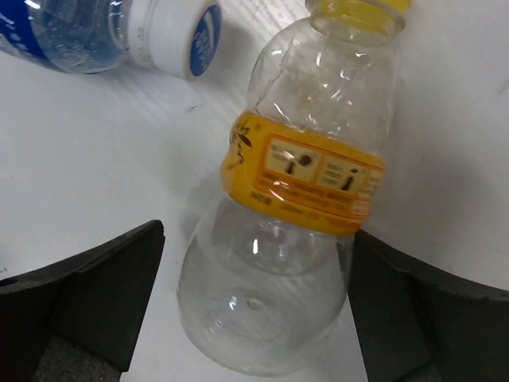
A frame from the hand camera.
To reach the bottle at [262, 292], the small white cap at [173, 35] would have to move horizontally in the image, toward the right.
The small white cap at [173, 35] is the target; the vertical direction the bottle needs to travel in the image is up.
